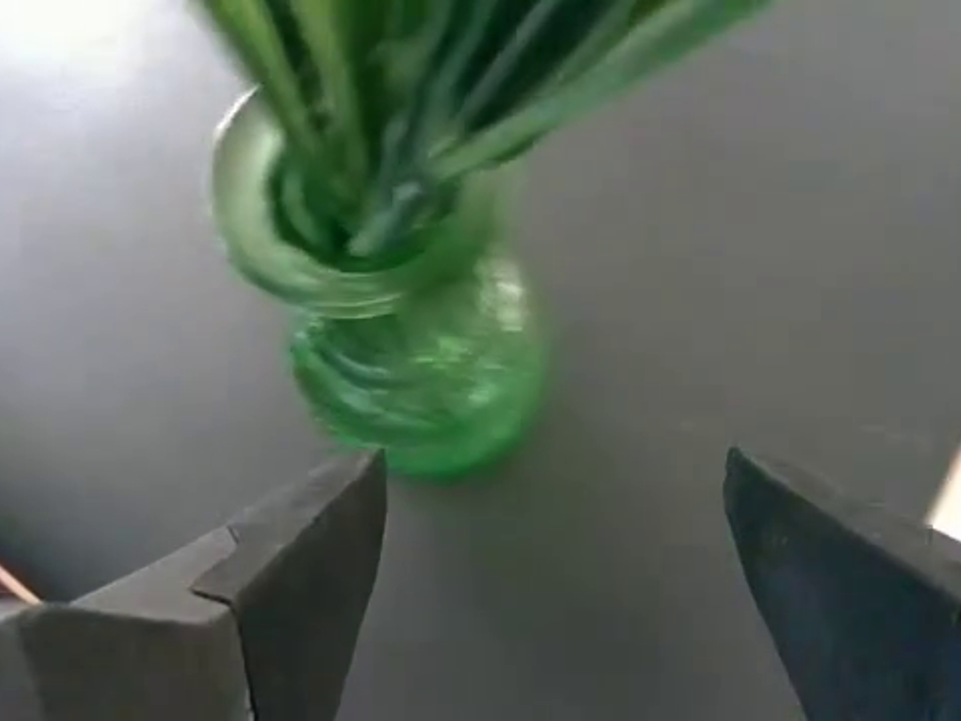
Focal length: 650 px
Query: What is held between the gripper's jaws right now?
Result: Nothing; the jaws are open
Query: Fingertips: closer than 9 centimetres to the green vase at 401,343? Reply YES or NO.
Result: YES.
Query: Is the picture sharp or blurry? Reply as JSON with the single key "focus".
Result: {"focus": "blurry"}
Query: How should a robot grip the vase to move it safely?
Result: Gently, keeping it upright
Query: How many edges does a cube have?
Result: Twelve edges
